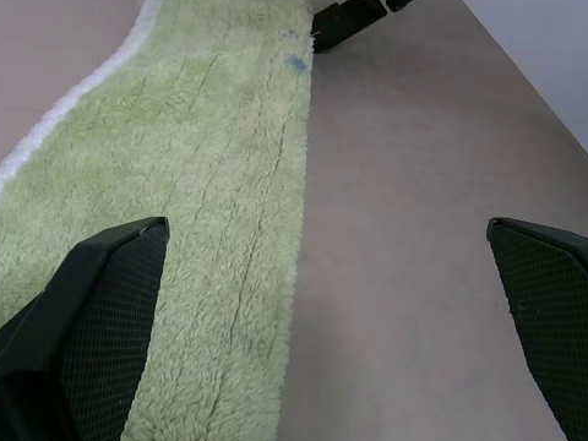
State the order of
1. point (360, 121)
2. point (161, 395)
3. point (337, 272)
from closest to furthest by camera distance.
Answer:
point (161, 395) → point (337, 272) → point (360, 121)

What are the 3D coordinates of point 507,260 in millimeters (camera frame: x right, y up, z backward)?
(43, -8, -99)

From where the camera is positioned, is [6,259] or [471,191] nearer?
[6,259]

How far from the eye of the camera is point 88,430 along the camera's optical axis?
0.065 metres

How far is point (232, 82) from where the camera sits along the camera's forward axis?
0.243m

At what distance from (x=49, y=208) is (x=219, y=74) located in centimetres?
11.7

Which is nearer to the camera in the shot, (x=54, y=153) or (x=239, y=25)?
(x=54, y=153)

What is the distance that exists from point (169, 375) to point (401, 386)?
71 millimetres

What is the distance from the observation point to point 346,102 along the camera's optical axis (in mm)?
260

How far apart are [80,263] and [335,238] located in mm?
128

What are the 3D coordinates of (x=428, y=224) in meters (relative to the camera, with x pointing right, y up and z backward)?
(0.056, -0.002, -0.206)

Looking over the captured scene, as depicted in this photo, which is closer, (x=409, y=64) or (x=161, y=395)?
(x=161, y=395)

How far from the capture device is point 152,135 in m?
0.206

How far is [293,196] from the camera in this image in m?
0.201

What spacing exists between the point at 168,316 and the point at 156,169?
7.0 cm

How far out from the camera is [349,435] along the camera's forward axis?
0.139 m

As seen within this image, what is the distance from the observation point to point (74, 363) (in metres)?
0.062

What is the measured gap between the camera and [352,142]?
0.236m

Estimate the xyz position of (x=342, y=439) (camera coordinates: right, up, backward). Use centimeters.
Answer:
(1.3, -6.1, -13.8)

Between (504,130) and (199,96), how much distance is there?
0.169m

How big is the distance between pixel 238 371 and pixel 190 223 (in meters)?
0.060

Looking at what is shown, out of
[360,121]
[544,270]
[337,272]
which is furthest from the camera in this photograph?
[360,121]

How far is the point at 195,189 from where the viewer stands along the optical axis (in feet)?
0.620
